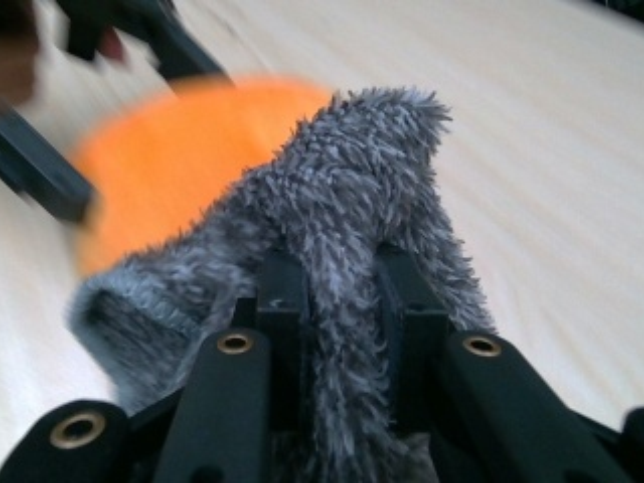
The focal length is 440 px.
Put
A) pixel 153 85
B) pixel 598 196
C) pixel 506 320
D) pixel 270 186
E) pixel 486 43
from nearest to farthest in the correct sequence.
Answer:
pixel 270 186, pixel 506 320, pixel 598 196, pixel 153 85, pixel 486 43

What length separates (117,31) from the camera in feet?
0.568

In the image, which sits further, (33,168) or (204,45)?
(204,45)

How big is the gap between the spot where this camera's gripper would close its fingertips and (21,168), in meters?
0.095

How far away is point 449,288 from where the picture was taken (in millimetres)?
105

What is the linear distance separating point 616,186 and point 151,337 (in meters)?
0.309

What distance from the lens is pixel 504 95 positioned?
1.152 ft

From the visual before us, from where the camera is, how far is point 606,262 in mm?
256

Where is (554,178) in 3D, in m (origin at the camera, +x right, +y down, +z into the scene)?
(0.151, -0.041, 0.296)

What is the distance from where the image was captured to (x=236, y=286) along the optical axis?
3.58 inches

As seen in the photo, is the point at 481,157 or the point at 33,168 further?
the point at 481,157

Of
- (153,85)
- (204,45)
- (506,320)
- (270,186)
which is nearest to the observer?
(270,186)

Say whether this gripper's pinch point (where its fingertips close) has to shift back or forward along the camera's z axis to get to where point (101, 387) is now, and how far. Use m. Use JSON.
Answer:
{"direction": "forward", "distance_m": 0.072}

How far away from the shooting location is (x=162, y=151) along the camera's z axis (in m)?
0.121

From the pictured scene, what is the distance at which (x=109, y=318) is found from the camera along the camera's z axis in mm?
103

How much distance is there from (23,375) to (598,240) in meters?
0.310

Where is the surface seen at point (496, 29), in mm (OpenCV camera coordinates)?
(162, -198, 419)

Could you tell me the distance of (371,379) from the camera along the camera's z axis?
7.8cm

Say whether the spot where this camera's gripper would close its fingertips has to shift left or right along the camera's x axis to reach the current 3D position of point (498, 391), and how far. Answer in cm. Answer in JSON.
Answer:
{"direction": "right", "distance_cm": 2.3}

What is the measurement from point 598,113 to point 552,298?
0.621 ft

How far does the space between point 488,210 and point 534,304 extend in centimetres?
6.5

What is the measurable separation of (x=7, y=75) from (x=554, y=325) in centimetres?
29.5

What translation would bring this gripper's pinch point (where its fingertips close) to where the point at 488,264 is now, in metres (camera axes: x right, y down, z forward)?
(0.090, 0.006, 0.134)

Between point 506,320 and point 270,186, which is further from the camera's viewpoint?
point 506,320

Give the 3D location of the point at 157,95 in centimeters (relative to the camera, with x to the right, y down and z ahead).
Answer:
(-12.2, -10.9, 31.6)

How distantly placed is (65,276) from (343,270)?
0.621 ft

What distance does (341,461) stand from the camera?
0.073 meters
